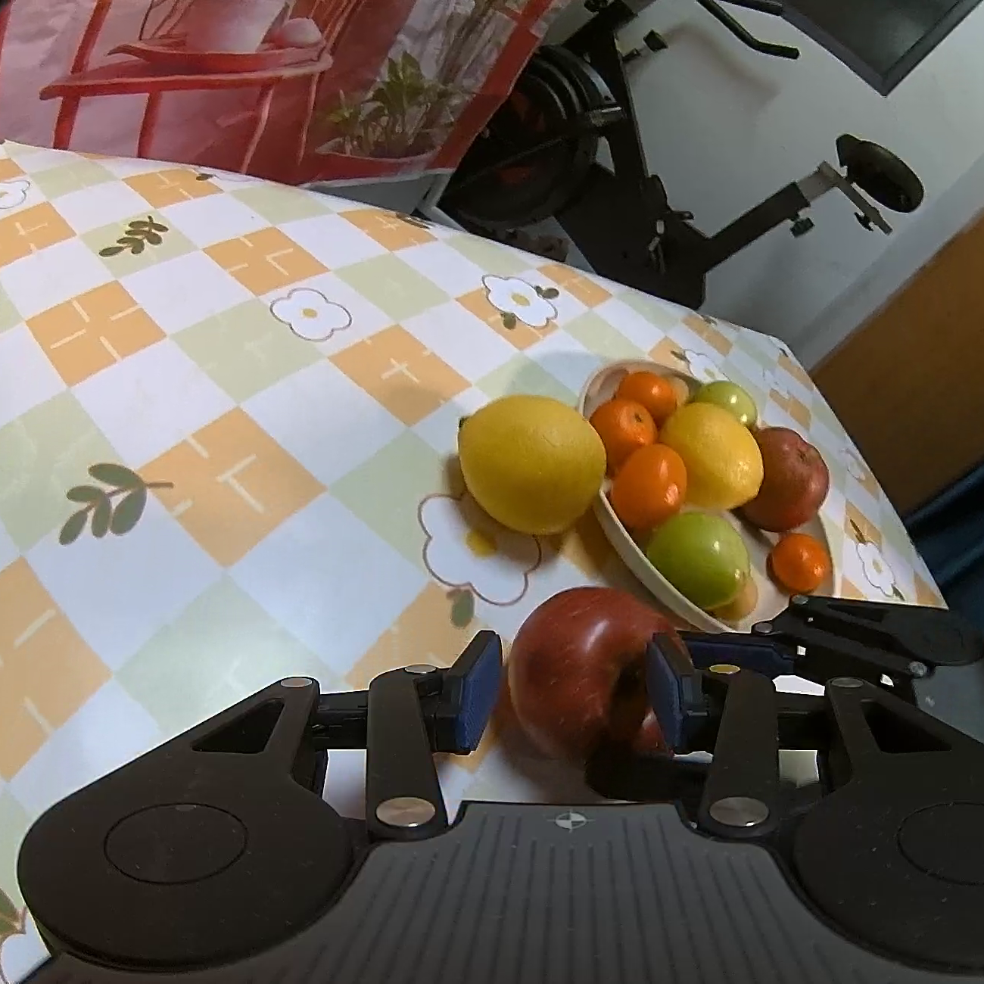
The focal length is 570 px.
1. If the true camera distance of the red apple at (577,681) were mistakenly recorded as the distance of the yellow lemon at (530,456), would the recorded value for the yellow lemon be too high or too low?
Too low.
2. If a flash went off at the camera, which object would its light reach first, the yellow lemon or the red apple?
The red apple.
